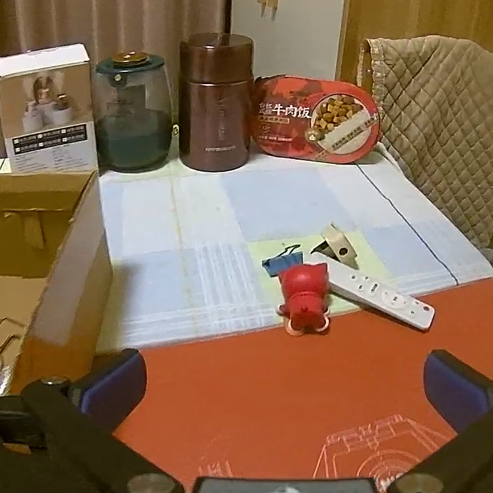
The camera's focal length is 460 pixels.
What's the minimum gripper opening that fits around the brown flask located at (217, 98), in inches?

approximately 4.2 in

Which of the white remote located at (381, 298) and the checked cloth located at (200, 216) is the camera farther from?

the checked cloth

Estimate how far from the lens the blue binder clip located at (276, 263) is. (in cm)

approximately 49.4 cm

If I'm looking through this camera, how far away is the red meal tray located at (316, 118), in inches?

approximately 27.6 in

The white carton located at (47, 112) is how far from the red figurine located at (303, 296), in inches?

approximately 16.5 in

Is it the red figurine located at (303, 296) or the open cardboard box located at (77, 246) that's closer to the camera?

the open cardboard box

